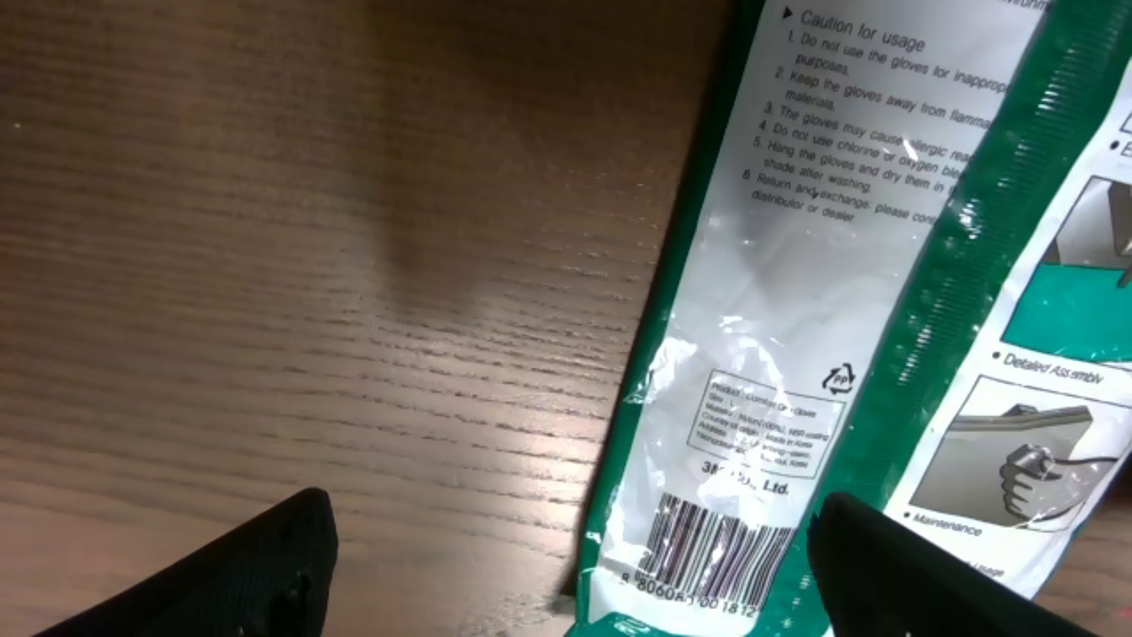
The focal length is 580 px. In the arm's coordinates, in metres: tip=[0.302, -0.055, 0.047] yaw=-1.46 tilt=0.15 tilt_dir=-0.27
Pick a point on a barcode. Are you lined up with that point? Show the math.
Barcode: pixel (713, 558)
Where the gripper would land: (554, 386)
Offset right in the image ≈ 0.041 m
Offset up in the image ≈ -0.045 m
Image right, in the arm's axes = (cos(yaw), sin(yaw)) = (cos(-1.46), sin(-1.46)) = (0.111, -0.994)
Image up, in the arm's axes = (-sin(yaw), cos(yaw)) = (0.994, 0.111)
Move = offset right * image right + offset up * image up = 0.041 * (0.111, -0.994) + (-0.045) * (0.994, 0.111) = (-0.040, -0.046) m
Target = tip + move = (0.302, -0.055) + (-0.040, -0.046) = (0.262, -0.101) m
Length of the move = sqrt((-0.040)^2 + (-0.046)^2) = 0.061 m
Lined up (within 0.02 m)? 0.061 >= 0.02, so no
